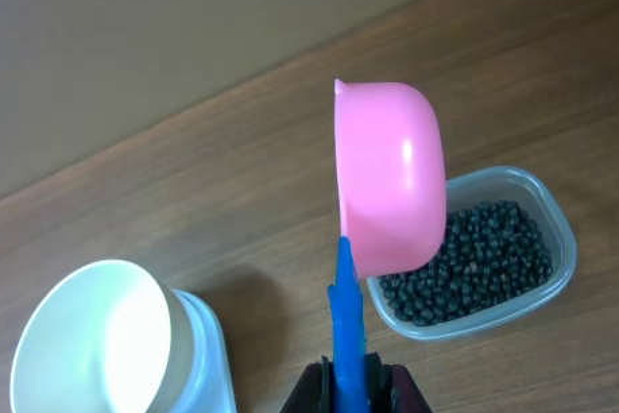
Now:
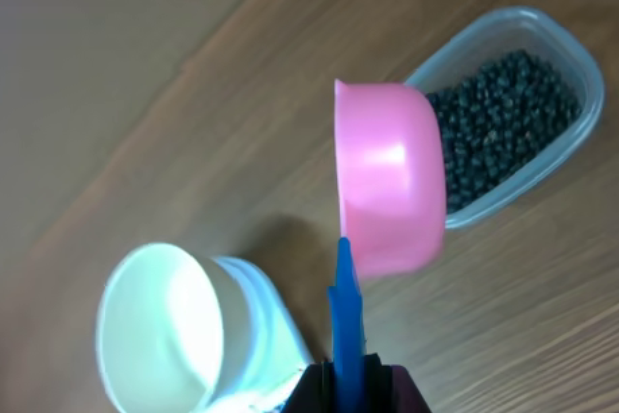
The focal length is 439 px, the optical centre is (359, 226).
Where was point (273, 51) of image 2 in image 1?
[294, 118]
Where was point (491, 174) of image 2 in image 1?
[464, 302]
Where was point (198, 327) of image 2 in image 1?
[131, 355]
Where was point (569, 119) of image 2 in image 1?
[541, 275]
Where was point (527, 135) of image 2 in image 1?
[503, 277]
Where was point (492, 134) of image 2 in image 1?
[473, 265]
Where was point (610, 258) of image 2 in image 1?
[544, 407]
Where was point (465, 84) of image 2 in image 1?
[461, 214]
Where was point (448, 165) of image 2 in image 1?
[429, 281]
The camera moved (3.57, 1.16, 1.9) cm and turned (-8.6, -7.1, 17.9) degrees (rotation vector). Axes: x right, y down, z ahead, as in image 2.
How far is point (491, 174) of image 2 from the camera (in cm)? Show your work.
Match in image 1: (464, 302)
Lens distortion: small
Corrected for the turn = (464, 302) rotated by (8.6, 7.1, -17.9) degrees = (530, 193)
Shift in x = 530 - 491 = 39 px
Pixels from centre = 530 - 359 = 171 px
Depth = (focal length · move right - pixels from centre · move ahead) / shift = (439 · 3.57 - 171 · 1.9) / 39 = (1567.23 - 324.9) / 39 = 1242.33 / 39 = 31.9 cm
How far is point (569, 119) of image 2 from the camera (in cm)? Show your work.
Match in image 1: (541, 275)
Lens distortion: small
Corrected for the turn = (541, 275) rotated by (8.6, 7.1, -17.9) degrees = (605, 140)
Shift in x = 605 - 569 = 36 px
Pixels from centre = 605 - 359 = 246 px
Depth = (focal length · move right - pixels from centre · move ahead) / shift = (439 · 3.57 - 246 · 1.9) / 36 = (1567.23 - 467.4) / 36 = 1099.83 / 36 = 30.6 cm
